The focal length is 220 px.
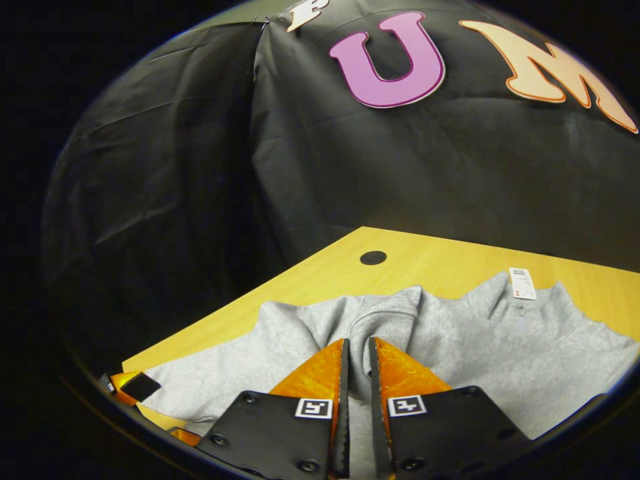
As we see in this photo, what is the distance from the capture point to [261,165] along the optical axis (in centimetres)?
74.6

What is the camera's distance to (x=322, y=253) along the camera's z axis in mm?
526

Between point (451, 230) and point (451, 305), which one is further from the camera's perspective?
point (451, 230)

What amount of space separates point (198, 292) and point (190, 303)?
0.207 ft

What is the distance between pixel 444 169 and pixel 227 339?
0.538m

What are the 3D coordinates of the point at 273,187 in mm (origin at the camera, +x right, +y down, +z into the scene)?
(-179, -220, 762)

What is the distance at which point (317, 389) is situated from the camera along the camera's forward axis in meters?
0.074

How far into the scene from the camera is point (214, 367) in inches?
8.66

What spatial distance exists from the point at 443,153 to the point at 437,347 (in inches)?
15.53

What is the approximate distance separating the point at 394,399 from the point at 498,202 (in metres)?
0.428

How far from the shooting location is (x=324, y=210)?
28.00 inches

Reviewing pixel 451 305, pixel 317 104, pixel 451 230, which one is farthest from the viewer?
pixel 317 104

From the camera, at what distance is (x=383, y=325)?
0.486ft

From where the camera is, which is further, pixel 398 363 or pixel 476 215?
pixel 476 215

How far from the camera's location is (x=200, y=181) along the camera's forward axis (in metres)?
0.643

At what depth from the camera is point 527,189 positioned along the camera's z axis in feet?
0.783

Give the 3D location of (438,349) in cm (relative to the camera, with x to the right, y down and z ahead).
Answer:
(11.0, 12.3, 15.9)

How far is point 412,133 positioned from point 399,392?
18.93 inches

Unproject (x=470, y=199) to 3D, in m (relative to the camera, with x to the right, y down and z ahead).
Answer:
(0.299, -0.097, 0.349)

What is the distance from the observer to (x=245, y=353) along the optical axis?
0.242 metres

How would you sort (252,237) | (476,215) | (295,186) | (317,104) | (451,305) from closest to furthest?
1. (451,305)
2. (476,215)
3. (317,104)
4. (295,186)
5. (252,237)

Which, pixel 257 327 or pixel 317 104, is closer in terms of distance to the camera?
pixel 257 327

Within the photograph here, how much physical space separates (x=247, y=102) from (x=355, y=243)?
2.490 ft
